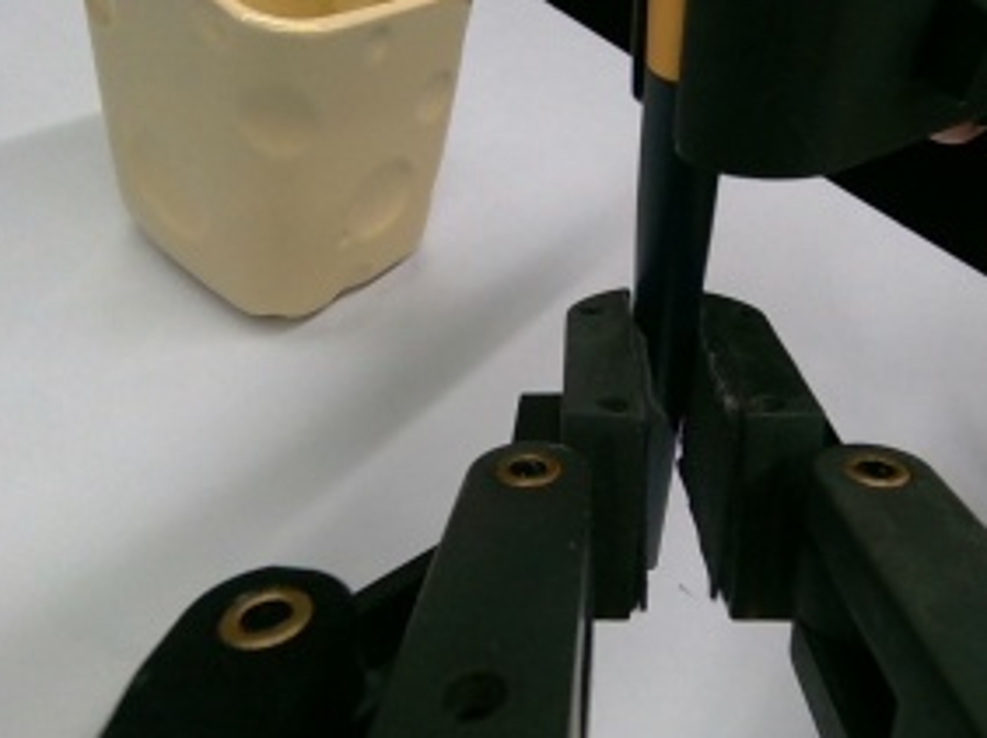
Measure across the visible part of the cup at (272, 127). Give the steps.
Physical size ~ 9.8 cm
Edge pixels: (106, 127), (446, 127)
Size in the image = 446 - 106 = 340 px
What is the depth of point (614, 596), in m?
0.09
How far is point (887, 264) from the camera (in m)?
0.40
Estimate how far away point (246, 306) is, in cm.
24.4
